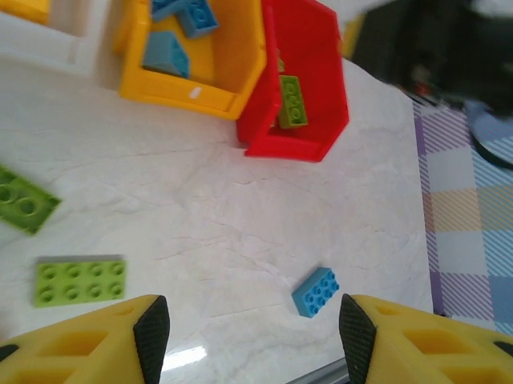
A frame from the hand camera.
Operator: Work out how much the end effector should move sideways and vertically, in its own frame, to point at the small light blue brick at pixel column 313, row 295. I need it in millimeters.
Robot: right by 74 millimeters, down by 207 millimeters
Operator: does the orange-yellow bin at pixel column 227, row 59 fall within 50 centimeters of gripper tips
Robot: yes
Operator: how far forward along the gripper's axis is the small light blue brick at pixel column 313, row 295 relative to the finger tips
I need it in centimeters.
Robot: 22.0 centimeters
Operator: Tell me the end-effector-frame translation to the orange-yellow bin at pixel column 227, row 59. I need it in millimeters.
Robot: left by 26 millimeters, up by 54 millimeters, forward by 286 millimeters
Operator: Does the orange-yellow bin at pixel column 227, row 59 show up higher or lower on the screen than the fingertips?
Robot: higher
